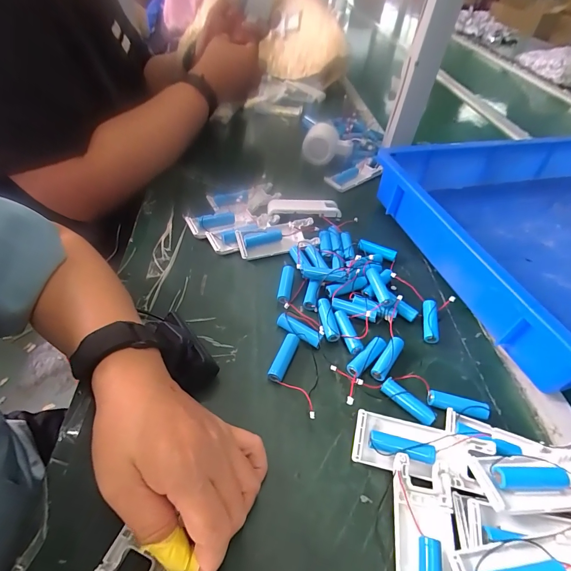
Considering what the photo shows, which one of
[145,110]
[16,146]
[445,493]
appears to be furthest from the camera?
[145,110]

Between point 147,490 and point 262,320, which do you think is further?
point 262,320

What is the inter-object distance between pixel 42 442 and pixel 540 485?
0.500 metres

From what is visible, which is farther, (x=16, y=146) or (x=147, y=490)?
(x=16, y=146)

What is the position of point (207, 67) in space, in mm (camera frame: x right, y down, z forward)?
(-151, -423, 646)

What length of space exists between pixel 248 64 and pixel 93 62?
247 mm

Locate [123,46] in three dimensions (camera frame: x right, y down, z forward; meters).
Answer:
(-0.329, -0.484, 0.675)

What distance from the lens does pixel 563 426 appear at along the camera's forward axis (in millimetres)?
297

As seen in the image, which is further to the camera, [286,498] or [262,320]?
[262,320]

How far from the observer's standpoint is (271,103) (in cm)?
76.1

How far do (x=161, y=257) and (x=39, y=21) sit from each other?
1.008 feet

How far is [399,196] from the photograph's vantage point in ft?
1.462

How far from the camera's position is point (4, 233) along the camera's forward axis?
0.861 ft

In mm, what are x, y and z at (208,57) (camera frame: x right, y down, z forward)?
(-144, -428, 625)

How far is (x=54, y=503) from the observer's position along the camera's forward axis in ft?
0.761

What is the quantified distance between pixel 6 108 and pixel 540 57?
1434 millimetres

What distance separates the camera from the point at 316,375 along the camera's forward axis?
0.314 meters

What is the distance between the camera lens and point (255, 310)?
1.201 feet

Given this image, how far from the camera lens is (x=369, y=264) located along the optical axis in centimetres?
39.0

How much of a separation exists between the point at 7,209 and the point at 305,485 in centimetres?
32.5

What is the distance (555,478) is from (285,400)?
204 mm

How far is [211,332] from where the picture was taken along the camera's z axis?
341 millimetres

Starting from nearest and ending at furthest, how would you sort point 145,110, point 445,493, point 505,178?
point 445,493 < point 145,110 < point 505,178
